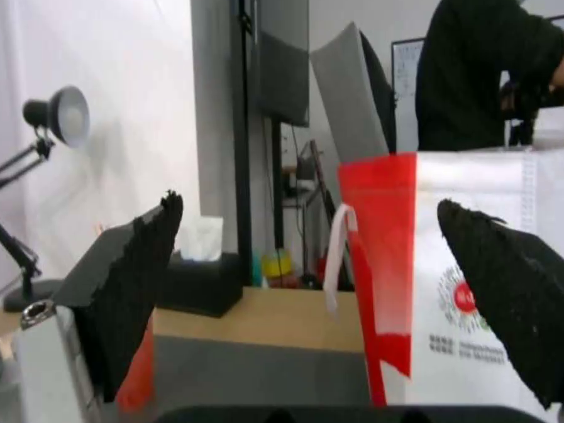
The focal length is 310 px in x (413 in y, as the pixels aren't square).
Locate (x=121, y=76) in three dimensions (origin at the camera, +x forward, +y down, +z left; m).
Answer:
(0.977, -0.328, 0.519)

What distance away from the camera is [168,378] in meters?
0.544

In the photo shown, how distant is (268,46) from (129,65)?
0.447m

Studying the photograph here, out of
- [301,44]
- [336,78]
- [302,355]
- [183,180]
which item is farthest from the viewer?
[336,78]

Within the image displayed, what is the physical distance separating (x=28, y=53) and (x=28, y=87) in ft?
0.290

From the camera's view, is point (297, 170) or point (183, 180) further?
point (297, 170)

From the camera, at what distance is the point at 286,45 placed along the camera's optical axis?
122.5cm

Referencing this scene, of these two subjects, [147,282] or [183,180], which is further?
[183,180]

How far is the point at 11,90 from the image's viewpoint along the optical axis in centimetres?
107.6

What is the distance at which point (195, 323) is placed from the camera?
0.725 metres

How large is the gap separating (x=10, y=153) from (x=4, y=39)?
0.293 m

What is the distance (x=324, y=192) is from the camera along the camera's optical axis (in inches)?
111.51

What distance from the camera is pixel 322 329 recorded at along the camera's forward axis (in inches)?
27.31

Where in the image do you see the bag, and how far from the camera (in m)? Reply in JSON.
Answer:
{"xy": [436, 250], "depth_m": 0.280}

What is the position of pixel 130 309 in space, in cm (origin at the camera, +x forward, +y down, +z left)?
(8.2, 2.0, 4.1)

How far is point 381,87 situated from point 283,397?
1.515m

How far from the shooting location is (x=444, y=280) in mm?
277

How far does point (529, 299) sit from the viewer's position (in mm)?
81
